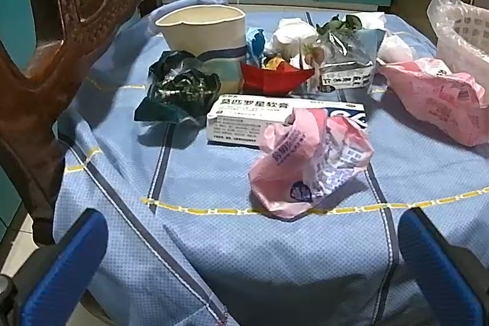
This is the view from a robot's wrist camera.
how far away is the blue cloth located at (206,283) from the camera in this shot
217 mm
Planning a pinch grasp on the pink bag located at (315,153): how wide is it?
59 mm
